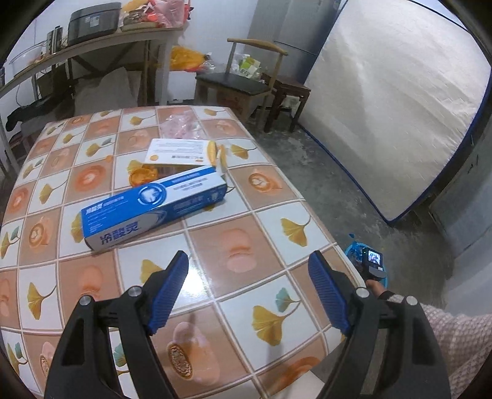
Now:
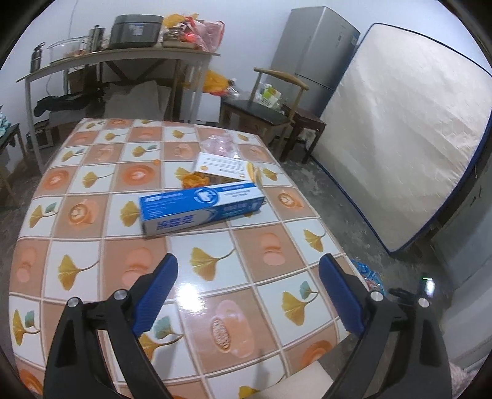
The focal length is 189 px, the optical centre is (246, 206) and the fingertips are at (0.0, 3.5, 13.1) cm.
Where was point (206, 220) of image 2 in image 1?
[155, 223]
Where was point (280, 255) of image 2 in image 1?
[250, 258]
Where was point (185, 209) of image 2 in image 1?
[127, 216]
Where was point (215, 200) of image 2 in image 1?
[162, 198]
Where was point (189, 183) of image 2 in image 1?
[135, 180]
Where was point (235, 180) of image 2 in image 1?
[190, 167]
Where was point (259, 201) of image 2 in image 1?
[220, 189]
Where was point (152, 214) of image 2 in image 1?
[93, 229]
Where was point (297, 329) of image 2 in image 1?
[272, 350]
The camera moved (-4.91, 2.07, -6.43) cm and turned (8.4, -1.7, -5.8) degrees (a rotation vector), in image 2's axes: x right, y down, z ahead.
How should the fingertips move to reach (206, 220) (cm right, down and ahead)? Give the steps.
In image 1: (155, 223)
Lens distortion: too large to triangulate
Depth ≈ 27.7 cm
Right of the camera = (x − centre x) × depth ÷ focal length = (206 − 246) × 27.7 ÷ 189 = -5.9 cm
Down from the camera = (y − centre y) × depth ÷ focal length = (220 − 206) × 27.7 ÷ 189 = 2.1 cm
From the fingertips = (right, down, depth) − fingertips = (-5.9, 2.1, 27.7) − (0.0, 3.5, 13.1) = (-5.9, -1.4, 14.6) cm
Between the fingers? no
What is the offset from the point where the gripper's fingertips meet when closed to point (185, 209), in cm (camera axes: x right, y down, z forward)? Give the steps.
In image 1: (127, 216)
Lens distortion: too large to triangulate
Depth ≈ 24.7 cm
Right of the camera ≈ -8.2 cm
Down from the camera ≈ 0.4 cm
From the fingertips = (right, down, depth) − fingertips = (-8.2, 0.4, 24.7) − (0.0, 3.5, 13.1) = (-8.2, -3.1, 11.6) cm
Between the fingers? no
